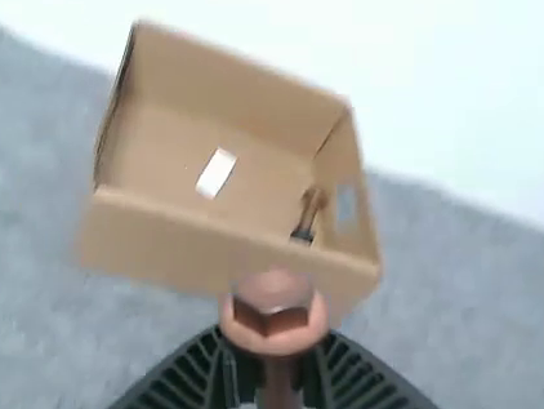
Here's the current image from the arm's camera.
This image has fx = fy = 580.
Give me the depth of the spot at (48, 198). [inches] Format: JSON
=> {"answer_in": 15.3}
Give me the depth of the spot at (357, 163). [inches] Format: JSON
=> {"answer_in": 18.2}
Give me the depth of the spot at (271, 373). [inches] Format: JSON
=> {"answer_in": 4.6}
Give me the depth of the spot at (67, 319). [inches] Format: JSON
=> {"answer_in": 13.3}
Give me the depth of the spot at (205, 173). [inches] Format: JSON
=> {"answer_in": 18.3}
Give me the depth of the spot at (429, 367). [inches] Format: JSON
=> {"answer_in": 17.2}
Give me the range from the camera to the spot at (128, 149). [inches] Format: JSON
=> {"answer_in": 17.6}
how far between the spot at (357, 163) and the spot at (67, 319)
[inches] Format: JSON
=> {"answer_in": 9.6}
